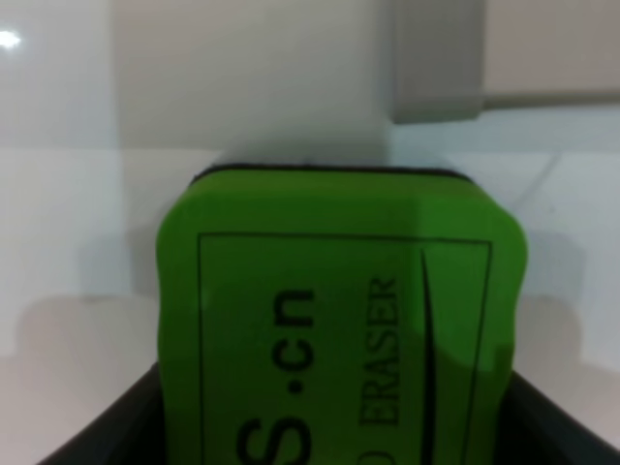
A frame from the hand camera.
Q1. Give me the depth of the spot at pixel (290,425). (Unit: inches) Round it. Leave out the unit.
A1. 4

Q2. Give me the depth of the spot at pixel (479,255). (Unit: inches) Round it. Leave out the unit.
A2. 3

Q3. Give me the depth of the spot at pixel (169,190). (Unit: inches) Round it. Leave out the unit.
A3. 4

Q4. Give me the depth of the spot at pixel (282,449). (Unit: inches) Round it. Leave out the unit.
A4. 4

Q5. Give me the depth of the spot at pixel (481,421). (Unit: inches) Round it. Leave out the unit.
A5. 4

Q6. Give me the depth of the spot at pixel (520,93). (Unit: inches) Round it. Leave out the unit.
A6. 4

